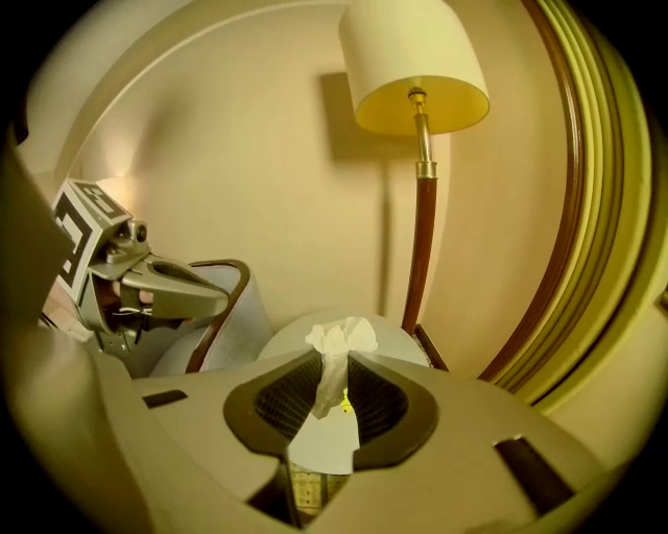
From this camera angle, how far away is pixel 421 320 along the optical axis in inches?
41.45

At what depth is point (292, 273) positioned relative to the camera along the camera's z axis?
0.825 m

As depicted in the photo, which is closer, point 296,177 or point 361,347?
point 361,347

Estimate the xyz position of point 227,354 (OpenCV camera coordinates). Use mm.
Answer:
(-331, 256, 391)

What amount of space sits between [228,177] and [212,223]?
9.79 inches

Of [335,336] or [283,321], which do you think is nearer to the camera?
[335,336]

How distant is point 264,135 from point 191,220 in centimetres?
57.8

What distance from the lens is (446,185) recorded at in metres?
0.650

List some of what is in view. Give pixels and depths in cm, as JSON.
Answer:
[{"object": "crumpled white tissue", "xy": [336, 366], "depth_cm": 9.8}]

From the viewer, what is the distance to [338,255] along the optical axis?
0.794m

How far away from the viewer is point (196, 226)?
0.665m

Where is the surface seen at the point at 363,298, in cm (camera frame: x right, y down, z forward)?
(17.0, 17.3, 93.3)

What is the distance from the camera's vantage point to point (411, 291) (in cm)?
58.2

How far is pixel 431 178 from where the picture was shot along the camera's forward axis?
0.388 meters

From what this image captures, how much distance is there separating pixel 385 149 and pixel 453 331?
972 mm

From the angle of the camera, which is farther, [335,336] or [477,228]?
[477,228]

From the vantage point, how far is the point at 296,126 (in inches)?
20.23

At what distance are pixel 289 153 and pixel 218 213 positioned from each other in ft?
1.468
